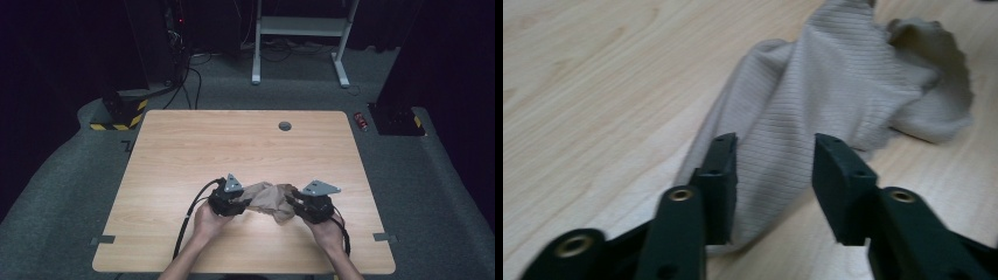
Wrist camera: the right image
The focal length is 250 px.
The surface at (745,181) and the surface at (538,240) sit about 0.11 meters from each other.
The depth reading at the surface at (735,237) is 0.12 meters.
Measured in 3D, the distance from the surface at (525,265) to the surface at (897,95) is 0.22 meters.
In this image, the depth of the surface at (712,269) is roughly 0.12 meters.
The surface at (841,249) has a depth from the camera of 0.12 meters.
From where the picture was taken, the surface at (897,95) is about 0.16 meters away.
